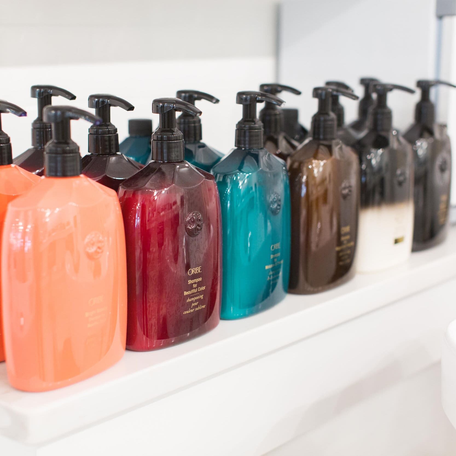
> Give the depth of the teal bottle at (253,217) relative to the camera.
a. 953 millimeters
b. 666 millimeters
a. 953 millimeters
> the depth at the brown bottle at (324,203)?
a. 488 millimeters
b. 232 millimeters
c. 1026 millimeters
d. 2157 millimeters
c. 1026 millimeters
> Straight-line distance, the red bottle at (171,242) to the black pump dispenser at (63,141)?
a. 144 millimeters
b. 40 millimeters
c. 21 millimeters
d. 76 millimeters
a. 144 millimeters
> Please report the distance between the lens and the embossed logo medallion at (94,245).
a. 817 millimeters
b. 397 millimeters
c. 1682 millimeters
a. 817 millimeters
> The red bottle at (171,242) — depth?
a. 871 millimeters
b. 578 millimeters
a. 871 millimeters
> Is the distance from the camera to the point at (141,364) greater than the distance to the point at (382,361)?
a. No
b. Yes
a. No
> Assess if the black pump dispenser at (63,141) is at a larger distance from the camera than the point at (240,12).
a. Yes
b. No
b. No
